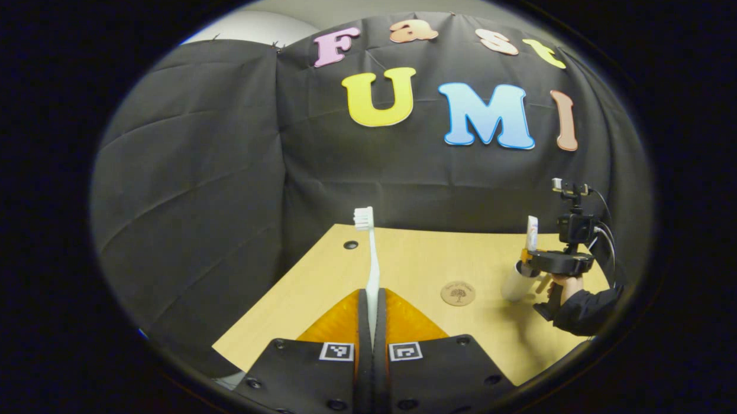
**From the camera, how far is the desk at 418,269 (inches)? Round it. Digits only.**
24

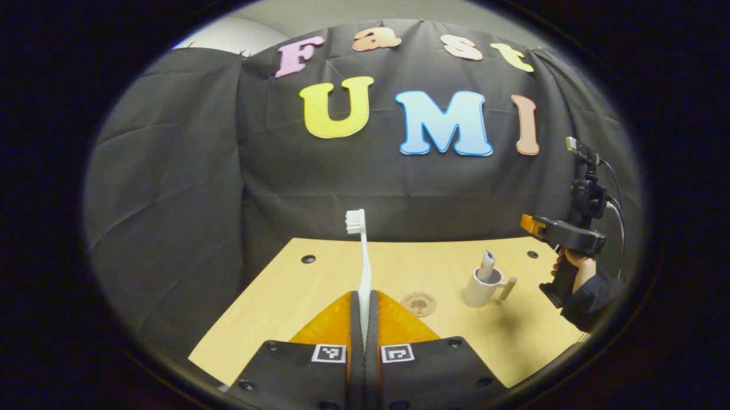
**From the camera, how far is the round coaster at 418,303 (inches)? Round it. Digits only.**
18

